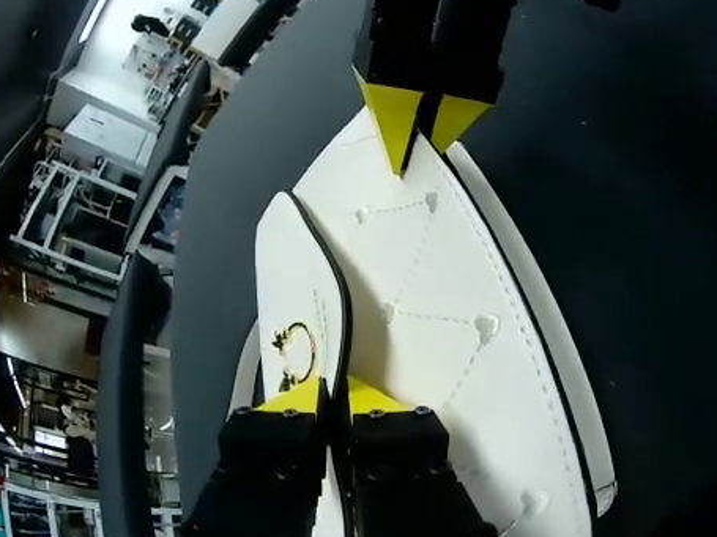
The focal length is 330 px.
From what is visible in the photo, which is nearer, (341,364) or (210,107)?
(341,364)

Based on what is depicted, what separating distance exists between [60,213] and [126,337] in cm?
318.3

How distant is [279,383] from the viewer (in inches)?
5.63

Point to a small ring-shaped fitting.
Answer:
(293, 345)

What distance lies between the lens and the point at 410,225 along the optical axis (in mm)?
121

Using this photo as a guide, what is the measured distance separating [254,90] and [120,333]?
2.734 feet

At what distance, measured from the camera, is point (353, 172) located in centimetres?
15.4

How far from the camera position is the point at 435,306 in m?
0.108

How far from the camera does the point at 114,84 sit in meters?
3.775

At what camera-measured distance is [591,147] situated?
12.3cm

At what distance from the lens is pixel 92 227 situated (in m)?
2.904

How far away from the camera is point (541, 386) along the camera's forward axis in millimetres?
73

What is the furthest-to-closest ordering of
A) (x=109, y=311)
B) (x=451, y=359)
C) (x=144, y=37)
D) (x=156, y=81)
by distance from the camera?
1. (x=156, y=81)
2. (x=144, y=37)
3. (x=109, y=311)
4. (x=451, y=359)

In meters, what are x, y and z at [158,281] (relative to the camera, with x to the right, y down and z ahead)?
(-0.709, 0.048, 1.035)

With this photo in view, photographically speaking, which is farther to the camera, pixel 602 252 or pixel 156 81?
pixel 156 81

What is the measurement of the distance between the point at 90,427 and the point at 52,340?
1624 millimetres

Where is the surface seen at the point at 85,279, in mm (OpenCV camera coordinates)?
(-2449, 114, 2276)

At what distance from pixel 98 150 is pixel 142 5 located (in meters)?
2.305
